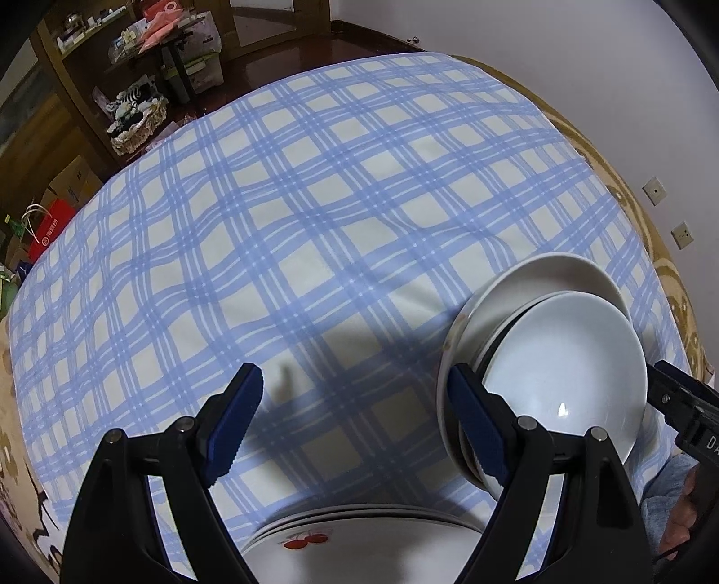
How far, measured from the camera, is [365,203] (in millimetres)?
203

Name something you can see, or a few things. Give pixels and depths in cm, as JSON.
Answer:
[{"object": "blue-and-white checked cloth", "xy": [314, 225], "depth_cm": 19.1}]

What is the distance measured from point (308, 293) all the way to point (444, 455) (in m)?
0.138

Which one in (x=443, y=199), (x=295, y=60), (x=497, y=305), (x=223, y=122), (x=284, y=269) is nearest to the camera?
(x=497, y=305)

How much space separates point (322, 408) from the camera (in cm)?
15.6

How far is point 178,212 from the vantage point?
206mm

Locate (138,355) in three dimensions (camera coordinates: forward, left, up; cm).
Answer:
(16.5, 17.1, -5.0)

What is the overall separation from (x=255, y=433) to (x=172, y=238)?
17.2 cm

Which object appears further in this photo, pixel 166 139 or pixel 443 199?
pixel 166 139

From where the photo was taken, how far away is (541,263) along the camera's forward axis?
0.384ft

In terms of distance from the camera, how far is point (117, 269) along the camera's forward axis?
0.618 feet

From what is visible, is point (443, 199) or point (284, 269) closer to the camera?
point (284, 269)

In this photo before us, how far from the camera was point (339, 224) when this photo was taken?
0.190 m

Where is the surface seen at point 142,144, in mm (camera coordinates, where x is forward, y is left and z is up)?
(722, 836, 579)

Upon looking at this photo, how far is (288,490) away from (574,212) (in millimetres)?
338

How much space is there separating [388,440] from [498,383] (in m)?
0.078

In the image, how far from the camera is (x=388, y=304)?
0.173 meters

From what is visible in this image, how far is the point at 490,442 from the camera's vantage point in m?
0.070
